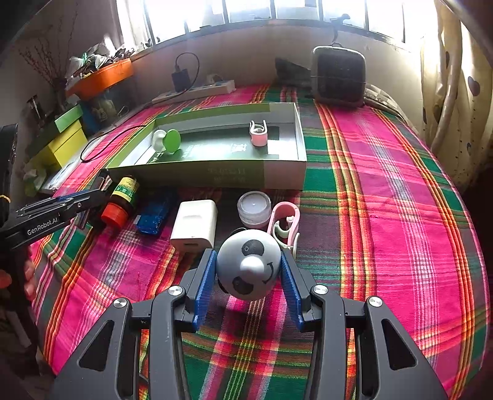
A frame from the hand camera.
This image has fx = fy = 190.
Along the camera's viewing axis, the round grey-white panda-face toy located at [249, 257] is 10.6 cm out.
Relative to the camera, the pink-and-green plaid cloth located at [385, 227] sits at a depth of 13.6 cm.
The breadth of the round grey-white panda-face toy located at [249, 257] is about 3.7 cm.
